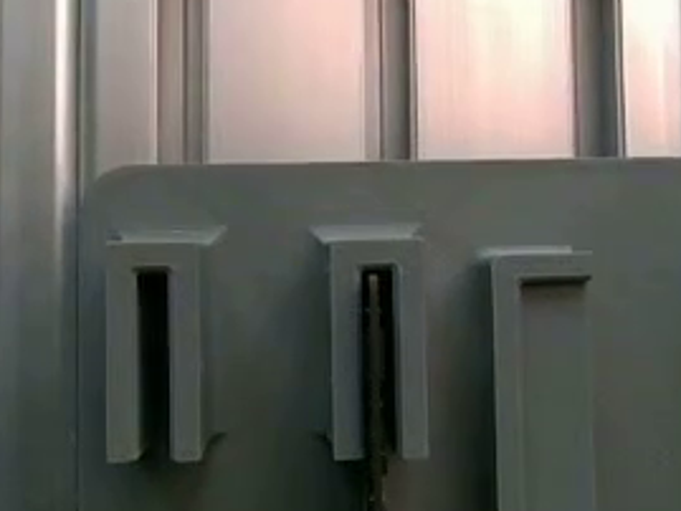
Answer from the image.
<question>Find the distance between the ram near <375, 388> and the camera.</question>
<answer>16.5 centimeters</answer>
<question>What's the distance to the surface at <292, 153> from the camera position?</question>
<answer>18.9 centimeters</answer>
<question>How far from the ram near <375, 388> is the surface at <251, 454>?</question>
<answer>3.3 centimeters</answer>
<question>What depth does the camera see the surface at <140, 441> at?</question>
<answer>16.5 centimeters</answer>
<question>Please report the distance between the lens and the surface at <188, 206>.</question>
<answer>18.3 centimeters</answer>
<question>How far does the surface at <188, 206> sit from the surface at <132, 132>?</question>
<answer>1.9 centimeters</answer>
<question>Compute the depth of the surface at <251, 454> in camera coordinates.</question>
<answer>18.4 centimeters</answer>
